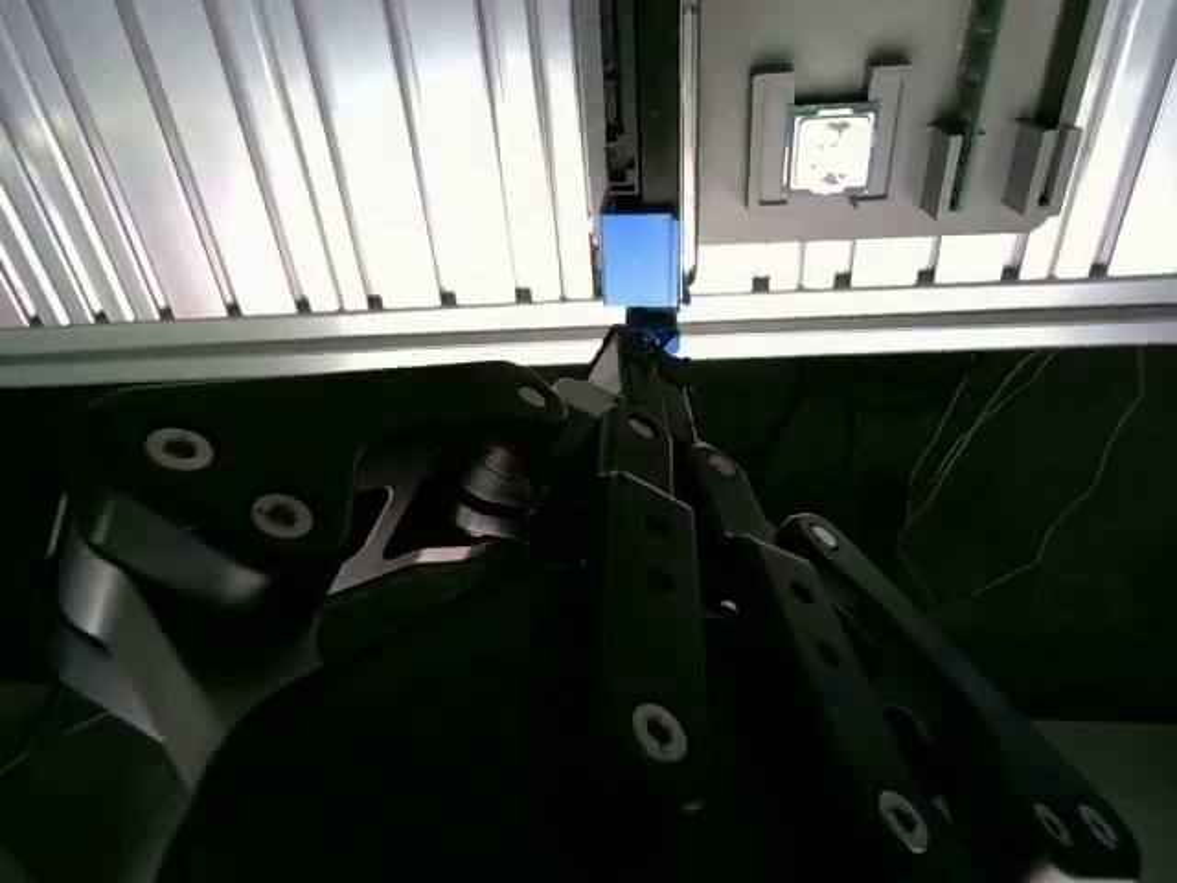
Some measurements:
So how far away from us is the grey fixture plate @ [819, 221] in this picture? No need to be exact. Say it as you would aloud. thirty-three centimetres
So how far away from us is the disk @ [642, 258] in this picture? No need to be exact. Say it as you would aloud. nineteen centimetres
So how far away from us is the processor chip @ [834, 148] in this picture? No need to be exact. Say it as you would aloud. thirty centimetres
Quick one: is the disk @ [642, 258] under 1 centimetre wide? no
